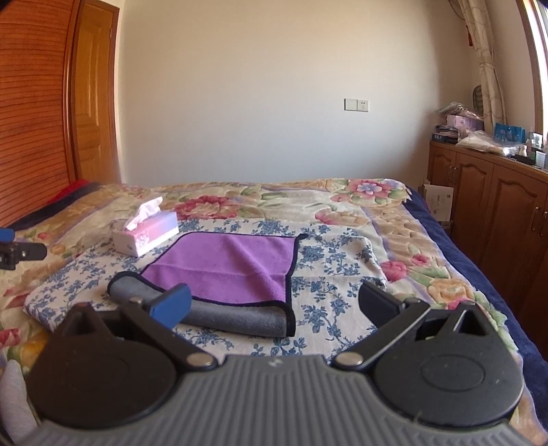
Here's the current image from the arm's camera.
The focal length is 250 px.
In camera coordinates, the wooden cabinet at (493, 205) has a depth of 2.9 feet.
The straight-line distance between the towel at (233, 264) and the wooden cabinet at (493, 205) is 3.9 feet.
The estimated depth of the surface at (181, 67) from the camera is 5.0 feet.
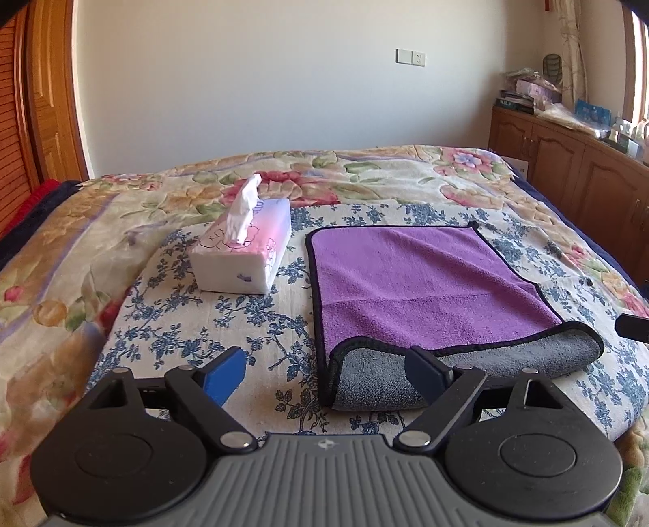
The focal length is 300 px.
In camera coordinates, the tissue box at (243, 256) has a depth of 1.0 feet.
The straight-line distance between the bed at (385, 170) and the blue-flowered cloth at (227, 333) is 2.1 feet.
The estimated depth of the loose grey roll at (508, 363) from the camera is 0.7 feet.
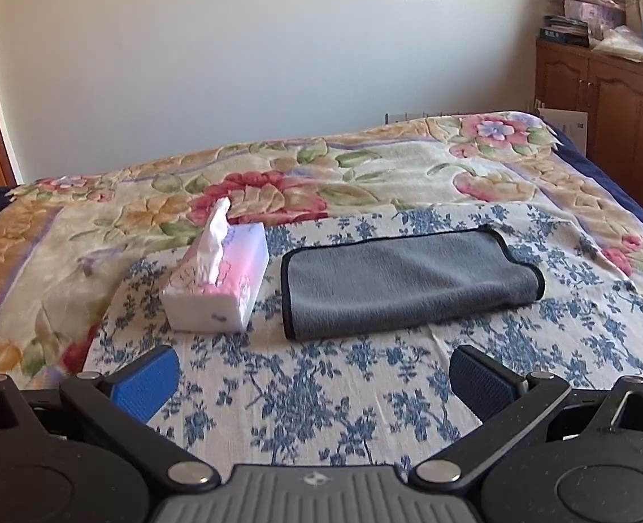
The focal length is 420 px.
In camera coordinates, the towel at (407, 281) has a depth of 1.6 feet.
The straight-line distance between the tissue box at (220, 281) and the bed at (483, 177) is 1.9 feet.
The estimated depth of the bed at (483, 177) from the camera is 2.6 feet.
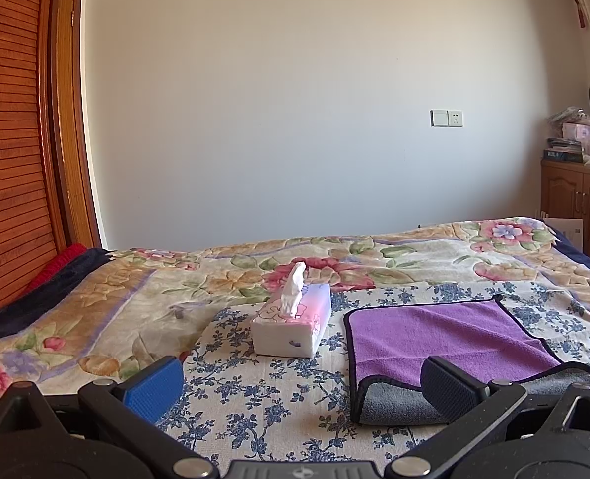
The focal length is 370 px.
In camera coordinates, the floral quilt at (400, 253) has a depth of 3.2 feet.
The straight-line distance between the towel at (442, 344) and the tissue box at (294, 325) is 0.7 feet.
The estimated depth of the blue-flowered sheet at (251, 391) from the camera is 1.4 feet.
